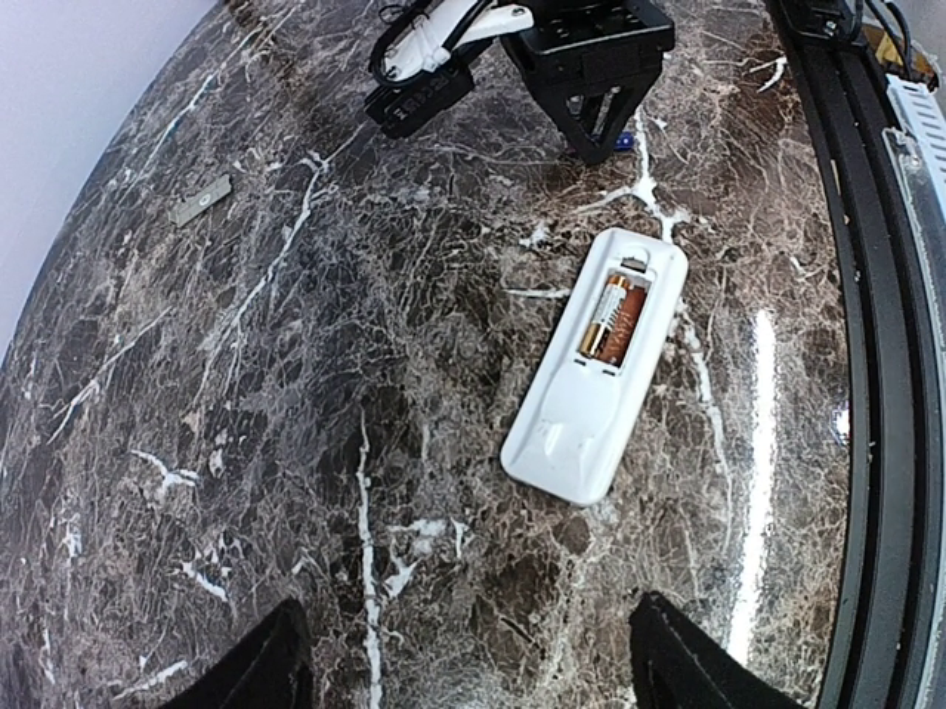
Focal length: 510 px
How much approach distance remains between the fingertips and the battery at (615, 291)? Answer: It's 15.6 centimeters.
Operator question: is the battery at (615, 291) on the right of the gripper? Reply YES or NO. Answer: YES
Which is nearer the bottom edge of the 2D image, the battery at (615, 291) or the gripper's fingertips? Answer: The gripper's fingertips are nearer the bottom of the 2D image than the battery at (615, 291).
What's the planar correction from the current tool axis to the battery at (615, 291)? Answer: You'd move 6.8 centimeters to the right and 2.3 centimeters up.
